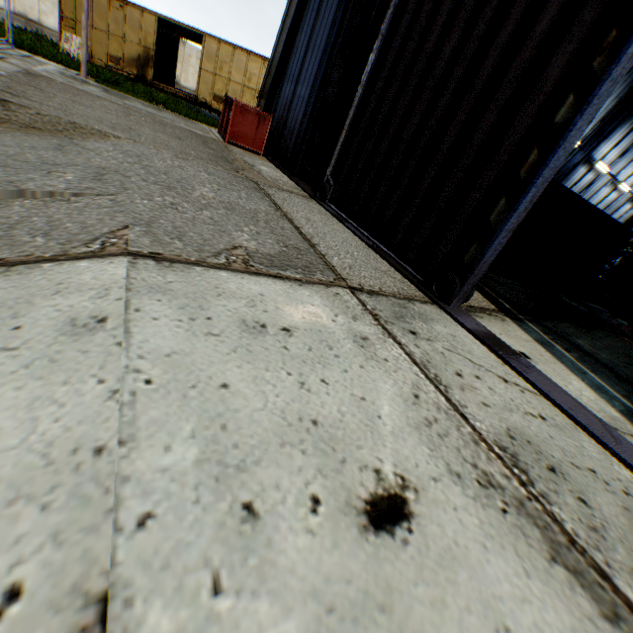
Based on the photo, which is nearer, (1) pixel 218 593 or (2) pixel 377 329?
(1) pixel 218 593

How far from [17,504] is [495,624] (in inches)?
73.8

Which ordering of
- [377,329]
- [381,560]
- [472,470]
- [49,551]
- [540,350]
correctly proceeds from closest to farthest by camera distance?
1. [49,551]
2. [381,560]
3. [472,470]
4. [377,329]
5. [540,350]

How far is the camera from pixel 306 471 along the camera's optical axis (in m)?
1.53

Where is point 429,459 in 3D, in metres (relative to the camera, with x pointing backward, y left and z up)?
(-1.91, -0.68, -0.86)

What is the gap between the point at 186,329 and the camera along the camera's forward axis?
6.71 ft

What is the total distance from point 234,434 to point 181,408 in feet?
0.96

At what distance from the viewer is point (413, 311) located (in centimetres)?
391

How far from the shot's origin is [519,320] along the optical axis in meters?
5.47

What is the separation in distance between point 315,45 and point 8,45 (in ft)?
44.5

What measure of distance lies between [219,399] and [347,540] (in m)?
0.90

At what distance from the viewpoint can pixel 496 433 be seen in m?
2.40

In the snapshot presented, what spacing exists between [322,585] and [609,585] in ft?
5.37

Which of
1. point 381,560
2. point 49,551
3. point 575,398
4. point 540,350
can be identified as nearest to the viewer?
point 49,551

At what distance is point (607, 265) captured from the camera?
28.9 m

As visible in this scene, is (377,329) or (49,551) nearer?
(49,551)

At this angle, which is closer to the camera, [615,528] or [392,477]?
[392,477]

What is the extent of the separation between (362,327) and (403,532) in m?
1.78

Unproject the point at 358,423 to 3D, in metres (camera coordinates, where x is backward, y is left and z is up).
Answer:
(-1.93, -0.26, -0.66)

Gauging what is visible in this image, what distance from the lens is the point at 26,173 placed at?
352cm

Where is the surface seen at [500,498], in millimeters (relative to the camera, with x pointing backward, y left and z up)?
(-1866, -1088, -1076)

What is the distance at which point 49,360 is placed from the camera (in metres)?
1.61

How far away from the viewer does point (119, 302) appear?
2035mm
